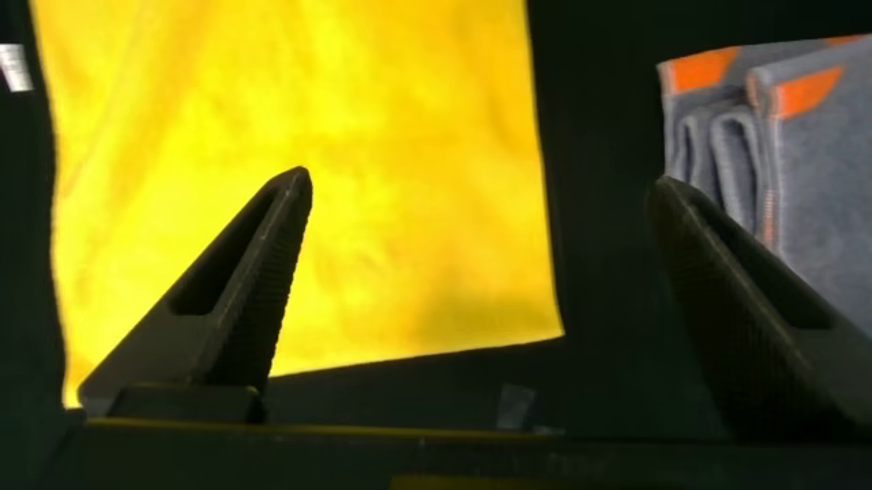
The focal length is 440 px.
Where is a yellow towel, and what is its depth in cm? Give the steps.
Position in the image: (301, 150)
Endpoints: (53, 202), (540, 154)
Size in pixels = sqrt((540 - 53)^2 + (202 - 154)^2) = 489 px
Actual size ≈ 27.8 cm
Depth = focal length * actual size / size in pixels = 440 * 27.8 / 489 = 25.0 cm
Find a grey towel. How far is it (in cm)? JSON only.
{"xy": [784, 150], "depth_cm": 26.6}
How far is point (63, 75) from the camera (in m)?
0.242
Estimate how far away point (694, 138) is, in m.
0.259
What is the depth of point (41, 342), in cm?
24.2
